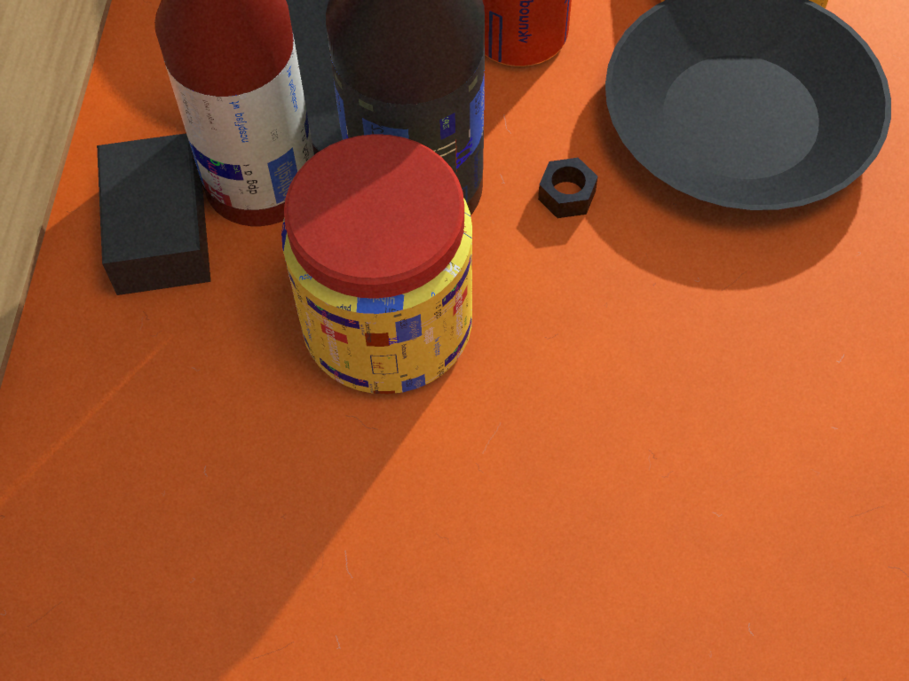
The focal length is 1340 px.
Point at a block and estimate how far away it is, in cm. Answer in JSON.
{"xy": [152, 215], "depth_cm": 63.5}
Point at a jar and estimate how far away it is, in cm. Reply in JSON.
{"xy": [380, 262], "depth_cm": 54.0}
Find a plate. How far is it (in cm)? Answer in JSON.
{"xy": [748, 100], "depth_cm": 69.8}
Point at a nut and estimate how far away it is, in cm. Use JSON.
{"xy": [571, 175], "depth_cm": 67.4}
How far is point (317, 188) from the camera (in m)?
0.557
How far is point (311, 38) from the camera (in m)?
0.716
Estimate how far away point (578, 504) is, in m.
0.598
